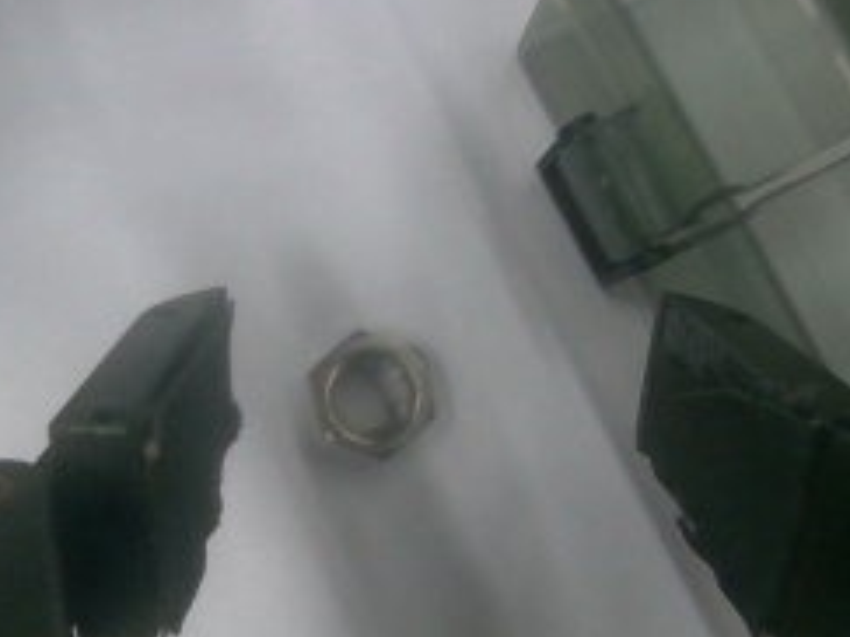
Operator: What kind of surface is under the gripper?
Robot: It is a plain, pale white or light grey surface.
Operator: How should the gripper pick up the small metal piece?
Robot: Close the jaws on opposite flat sides.
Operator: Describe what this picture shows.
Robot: A metal hex nut lies on a pale surface between two dark gripper jaws, with a clear greenish plastic container at the upper right.
